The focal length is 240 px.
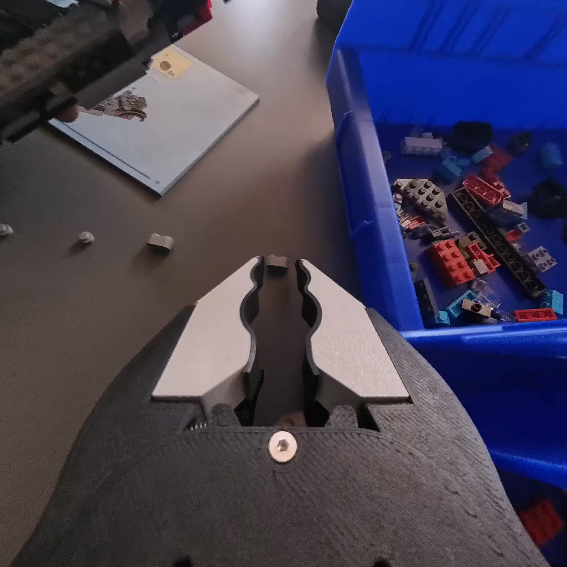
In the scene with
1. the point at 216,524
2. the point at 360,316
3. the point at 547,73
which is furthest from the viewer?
the point at 547,73

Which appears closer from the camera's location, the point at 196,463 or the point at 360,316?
the point at 196,463

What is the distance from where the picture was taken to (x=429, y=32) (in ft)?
0.523

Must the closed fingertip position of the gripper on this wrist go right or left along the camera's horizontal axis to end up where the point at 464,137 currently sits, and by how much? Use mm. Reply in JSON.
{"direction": "right", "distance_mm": 163}

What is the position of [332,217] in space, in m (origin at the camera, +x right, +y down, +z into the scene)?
(0.038, -0.051, 0.183)

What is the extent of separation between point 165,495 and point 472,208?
0.820 ft

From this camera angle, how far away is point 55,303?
0.144m

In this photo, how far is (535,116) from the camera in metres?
0.220

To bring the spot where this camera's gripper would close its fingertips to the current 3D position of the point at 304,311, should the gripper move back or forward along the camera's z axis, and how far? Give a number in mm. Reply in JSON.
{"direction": "back", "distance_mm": 38}

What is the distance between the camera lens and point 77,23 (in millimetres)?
97

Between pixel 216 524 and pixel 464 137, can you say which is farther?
pixel 464 137

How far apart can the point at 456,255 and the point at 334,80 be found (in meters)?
0.150

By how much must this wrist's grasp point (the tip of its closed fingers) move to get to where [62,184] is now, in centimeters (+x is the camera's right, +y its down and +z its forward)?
(-15.2, -5.4, 1.3)

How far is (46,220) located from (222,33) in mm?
232

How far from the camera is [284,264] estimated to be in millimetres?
161

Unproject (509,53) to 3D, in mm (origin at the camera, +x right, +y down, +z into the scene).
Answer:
(165, -168, 174)

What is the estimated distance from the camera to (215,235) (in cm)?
16.8

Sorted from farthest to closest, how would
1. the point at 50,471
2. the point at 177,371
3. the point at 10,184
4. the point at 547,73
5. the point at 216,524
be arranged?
the point at 547,73
the point at 10,184
the point at 50,471
the point at 177,371
the point at 216,524

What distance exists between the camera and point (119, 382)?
0.217ft

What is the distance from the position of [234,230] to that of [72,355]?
0.401 feet

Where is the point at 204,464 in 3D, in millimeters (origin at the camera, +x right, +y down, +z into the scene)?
(-16, 36, 48)

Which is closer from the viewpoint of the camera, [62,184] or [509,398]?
[509,398]

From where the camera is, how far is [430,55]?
0.561ft

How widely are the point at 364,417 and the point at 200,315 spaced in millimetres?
64

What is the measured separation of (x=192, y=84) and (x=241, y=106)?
4.6 cm

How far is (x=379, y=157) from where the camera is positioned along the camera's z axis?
137 millimetres

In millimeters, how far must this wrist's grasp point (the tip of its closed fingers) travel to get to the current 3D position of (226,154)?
104
